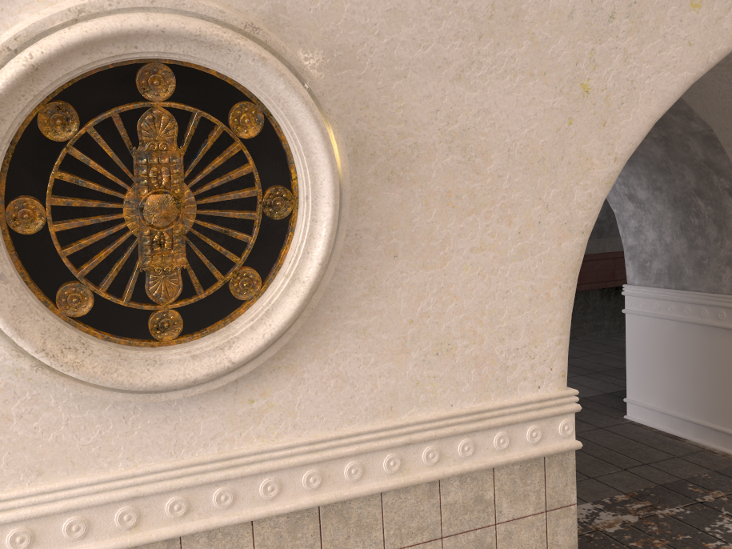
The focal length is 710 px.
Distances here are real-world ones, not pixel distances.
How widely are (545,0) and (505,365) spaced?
4.48 feet

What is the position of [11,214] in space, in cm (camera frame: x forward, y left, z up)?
(199, 100, 17)

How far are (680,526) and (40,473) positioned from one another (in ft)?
12.4

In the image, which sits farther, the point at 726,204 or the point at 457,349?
the point at 726,204

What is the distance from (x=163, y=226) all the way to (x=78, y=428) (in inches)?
27.8

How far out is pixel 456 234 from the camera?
2633 mm

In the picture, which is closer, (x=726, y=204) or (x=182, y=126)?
(x=182, y=126)

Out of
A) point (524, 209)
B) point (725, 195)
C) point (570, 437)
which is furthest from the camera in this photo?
point (725, 195)

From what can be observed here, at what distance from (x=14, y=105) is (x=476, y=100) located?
1436 millimetres

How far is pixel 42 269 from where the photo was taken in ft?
7.58

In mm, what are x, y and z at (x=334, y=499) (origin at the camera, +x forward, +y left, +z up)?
(2585, 114, -823)

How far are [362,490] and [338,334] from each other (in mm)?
600

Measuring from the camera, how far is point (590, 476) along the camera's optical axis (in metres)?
5.21

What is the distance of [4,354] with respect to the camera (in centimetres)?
211

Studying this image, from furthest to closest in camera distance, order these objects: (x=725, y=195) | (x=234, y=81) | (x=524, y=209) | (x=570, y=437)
(x=725, y=195) > (x=570, y=437) > (x=524, y=209) > (x=234, y=81)

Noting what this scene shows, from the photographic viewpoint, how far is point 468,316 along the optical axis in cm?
275

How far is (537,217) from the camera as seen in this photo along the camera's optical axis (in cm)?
275

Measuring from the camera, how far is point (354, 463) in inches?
103

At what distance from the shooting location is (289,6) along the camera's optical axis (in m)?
2.04

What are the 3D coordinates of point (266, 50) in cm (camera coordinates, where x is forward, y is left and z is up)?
(201, 28, 63)

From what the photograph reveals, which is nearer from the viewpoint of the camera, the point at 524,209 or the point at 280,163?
the point at 280,163

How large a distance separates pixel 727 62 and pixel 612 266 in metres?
9.70

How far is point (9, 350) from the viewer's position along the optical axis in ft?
6.73
